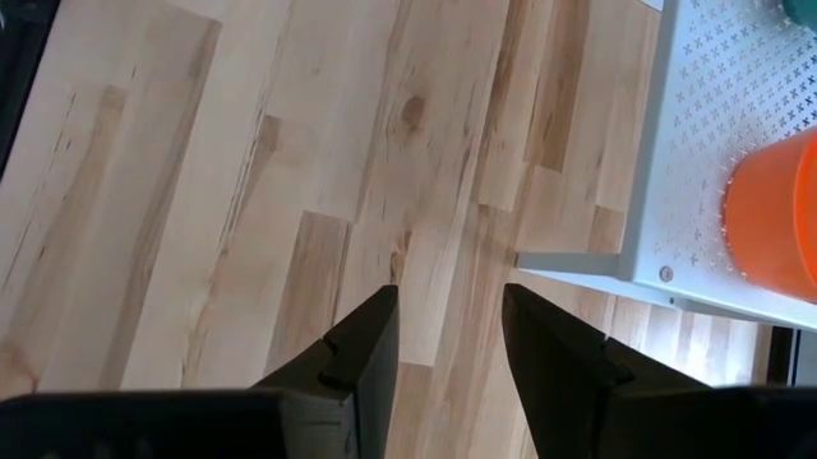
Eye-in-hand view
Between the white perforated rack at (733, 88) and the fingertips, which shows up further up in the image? the white perforated rack at (733, 88)
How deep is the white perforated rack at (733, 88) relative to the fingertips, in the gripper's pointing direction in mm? 192
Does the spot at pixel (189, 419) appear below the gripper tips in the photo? yes
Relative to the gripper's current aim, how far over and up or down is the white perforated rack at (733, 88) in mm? right 199 / up 48
